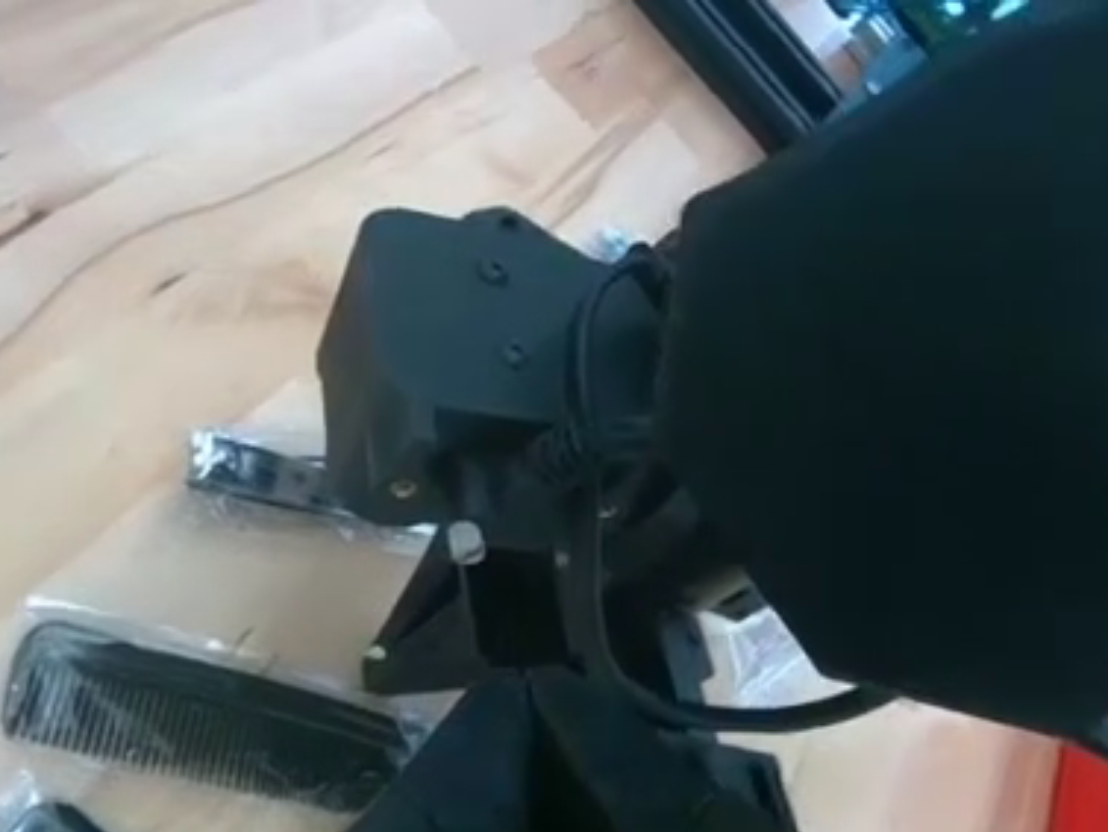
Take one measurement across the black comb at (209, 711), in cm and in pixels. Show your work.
Physical span: about 2.8 cm
Edges: (193, 776), (220, 668)
Apparent span = sqrt((220 - 193)^2 + (776 - 668)^2) = 111 px
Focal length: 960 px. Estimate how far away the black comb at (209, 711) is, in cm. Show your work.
Distance = focal length * physical span / apparent span = 960 * 2.8 / 111 = 24.2 cm
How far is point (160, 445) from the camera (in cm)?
26.3
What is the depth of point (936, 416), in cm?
8.4
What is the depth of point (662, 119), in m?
0.455
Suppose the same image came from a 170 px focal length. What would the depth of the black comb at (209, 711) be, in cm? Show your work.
Distance = focal length * physical span / apparent span = 170 * 2.8 / 111 = 4.3 cm
